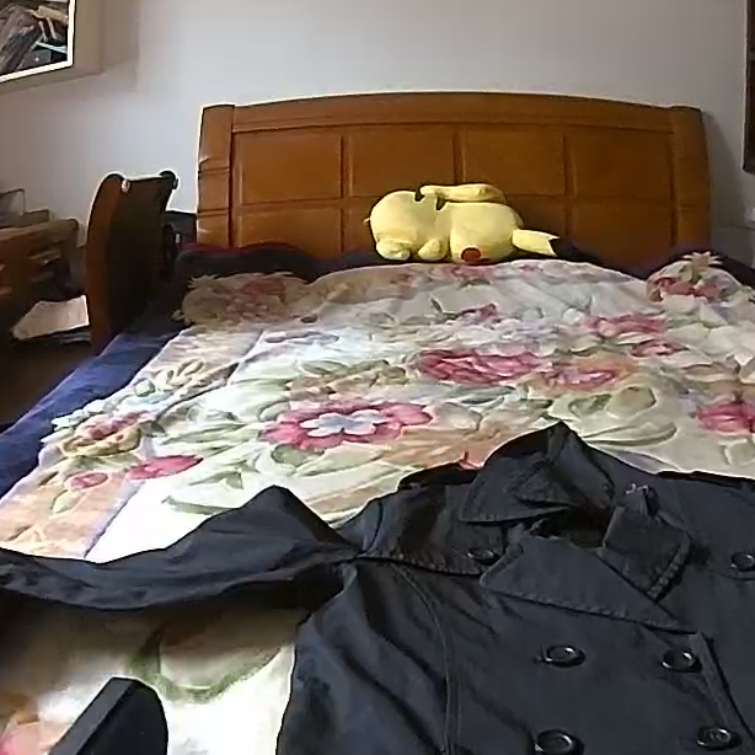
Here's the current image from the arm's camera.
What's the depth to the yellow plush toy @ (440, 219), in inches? 71.3 inches
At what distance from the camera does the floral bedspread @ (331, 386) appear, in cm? 107.8 centimeters
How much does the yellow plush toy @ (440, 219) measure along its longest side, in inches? 14.6 inches
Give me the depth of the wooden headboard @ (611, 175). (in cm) 199.0 centimeters
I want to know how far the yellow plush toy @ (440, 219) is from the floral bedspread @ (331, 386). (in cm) 90.2 centimeters
